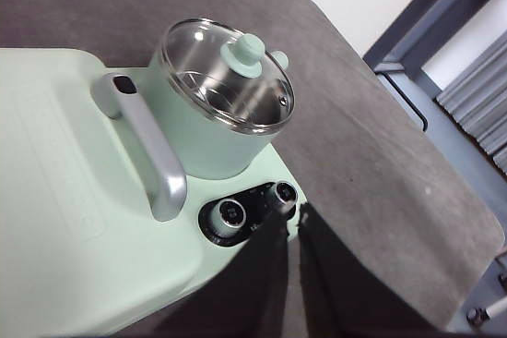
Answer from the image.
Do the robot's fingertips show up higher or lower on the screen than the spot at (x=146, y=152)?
In the shot, the robot's fingertips appear lower than the spot at (x=146, y=152).

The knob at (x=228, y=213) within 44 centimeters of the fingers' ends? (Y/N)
Y

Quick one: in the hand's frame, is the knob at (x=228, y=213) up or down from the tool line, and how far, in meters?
You'd move 0.158 meters down.

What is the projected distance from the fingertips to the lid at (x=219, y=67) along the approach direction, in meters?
Around 0.314 meters to go.

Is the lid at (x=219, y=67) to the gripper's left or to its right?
Left!

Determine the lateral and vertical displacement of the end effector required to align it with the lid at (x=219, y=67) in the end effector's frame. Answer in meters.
Go 0.077 meters left and 0.032 meters down.

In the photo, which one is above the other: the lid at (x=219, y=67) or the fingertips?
The lid at (x=219, y=67) appears above the fingertips in the photo.

